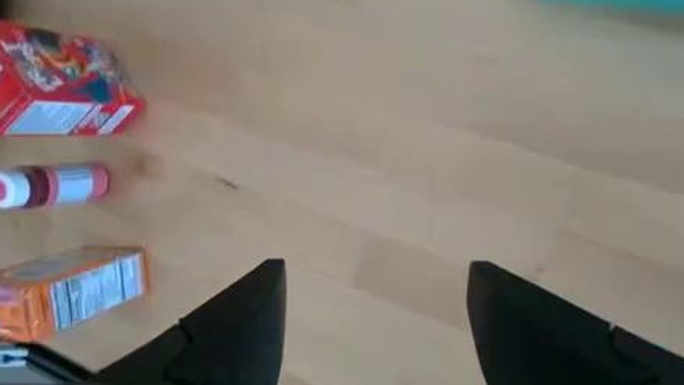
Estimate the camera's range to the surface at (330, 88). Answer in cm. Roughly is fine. 39 centimetres.
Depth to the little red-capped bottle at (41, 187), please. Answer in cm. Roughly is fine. 40 centimetres.
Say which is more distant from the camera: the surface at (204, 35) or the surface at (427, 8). The surface at (204, 35).
